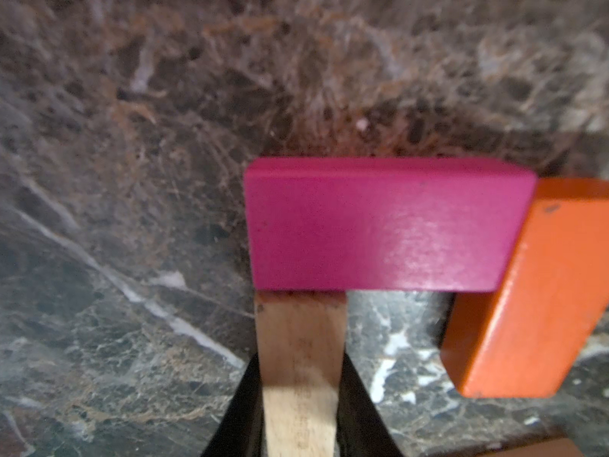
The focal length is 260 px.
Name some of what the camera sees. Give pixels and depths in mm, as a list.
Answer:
- orange block (547,288): 63 mm
- magenta block (383,225): 57 mm
- tan wood block (300,376): 77 mm

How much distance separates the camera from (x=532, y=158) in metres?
0.066

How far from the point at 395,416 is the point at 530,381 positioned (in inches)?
2.09

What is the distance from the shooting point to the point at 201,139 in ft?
0.211

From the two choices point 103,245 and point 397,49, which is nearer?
point 397,49

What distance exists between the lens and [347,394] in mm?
72

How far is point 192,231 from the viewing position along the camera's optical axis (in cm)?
7.5

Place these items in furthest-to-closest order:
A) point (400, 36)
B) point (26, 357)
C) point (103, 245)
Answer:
1. point (26, 357)
2. point (103, 245)
3. point (400, 36)

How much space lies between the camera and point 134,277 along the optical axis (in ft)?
0.271

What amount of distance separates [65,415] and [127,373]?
0.046m

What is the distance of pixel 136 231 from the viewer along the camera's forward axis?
2.98 inches

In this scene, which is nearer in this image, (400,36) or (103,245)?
(400,36)

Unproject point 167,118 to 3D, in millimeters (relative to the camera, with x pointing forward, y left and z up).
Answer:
(62, 34, 26)

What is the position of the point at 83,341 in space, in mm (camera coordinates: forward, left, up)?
(95, 83, -39)

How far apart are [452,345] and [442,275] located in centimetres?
3.4

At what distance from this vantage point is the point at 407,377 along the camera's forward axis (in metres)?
0.100

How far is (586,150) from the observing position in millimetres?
64
